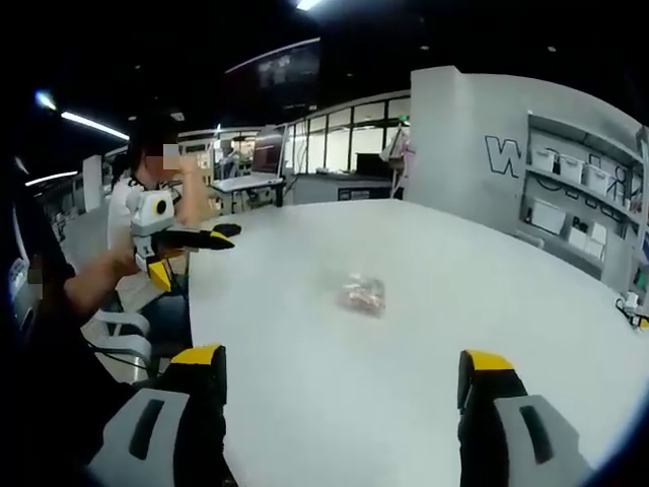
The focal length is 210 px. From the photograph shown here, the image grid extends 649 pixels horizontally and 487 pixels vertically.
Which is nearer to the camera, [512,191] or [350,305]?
[350,305]

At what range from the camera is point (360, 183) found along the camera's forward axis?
267.7cm

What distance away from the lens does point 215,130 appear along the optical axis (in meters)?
4.50

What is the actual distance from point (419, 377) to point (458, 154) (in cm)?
269.9

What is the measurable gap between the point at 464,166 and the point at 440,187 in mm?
439

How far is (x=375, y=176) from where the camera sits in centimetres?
314.4

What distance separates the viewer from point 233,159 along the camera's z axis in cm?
378.0

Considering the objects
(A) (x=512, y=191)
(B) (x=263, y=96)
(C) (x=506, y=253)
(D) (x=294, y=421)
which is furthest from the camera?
(A) (x=512, y=191)

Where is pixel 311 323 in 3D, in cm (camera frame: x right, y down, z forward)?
(-3.5, 9.8, 28.7)

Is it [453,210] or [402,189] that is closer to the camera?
[453,210]

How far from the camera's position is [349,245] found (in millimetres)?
560

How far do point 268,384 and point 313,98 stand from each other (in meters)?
0.88

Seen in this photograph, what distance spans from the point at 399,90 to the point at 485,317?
416.4cm

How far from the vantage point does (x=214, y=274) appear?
387mm

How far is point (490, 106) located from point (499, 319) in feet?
8.74

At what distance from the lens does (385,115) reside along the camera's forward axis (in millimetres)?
3414

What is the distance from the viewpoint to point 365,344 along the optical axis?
253 mm

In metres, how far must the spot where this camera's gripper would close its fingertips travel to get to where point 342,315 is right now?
0.18

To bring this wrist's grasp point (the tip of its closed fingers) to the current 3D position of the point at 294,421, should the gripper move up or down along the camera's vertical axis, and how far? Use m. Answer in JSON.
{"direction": "down", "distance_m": 0.103}

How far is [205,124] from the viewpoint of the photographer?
164.85 inches

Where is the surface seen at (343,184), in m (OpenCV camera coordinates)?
(0.081, -0.854, 2.549)

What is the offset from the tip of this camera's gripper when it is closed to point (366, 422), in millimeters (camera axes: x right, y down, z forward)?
(17, 105, 27)

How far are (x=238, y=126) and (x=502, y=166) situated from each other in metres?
6.07

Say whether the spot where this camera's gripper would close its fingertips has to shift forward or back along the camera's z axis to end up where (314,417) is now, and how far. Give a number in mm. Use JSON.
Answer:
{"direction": "forward", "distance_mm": 31}

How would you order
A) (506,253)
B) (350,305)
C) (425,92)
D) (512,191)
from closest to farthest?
1. (350,305)
2. (506,253)
3. (512,191)
4. (425,92)

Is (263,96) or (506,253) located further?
(263,96)

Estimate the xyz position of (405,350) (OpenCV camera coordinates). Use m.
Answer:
(0.087, 0.124, 0.242)
